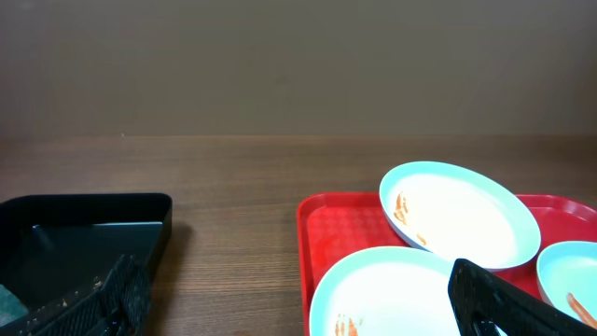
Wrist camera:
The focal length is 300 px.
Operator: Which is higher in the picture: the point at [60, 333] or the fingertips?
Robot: the fingertips
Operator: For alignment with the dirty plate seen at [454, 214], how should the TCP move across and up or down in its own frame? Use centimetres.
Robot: 20.8 right; 16.0 down
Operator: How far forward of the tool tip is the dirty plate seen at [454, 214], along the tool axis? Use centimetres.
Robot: 26.6
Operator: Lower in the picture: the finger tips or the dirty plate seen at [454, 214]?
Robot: the finger tips
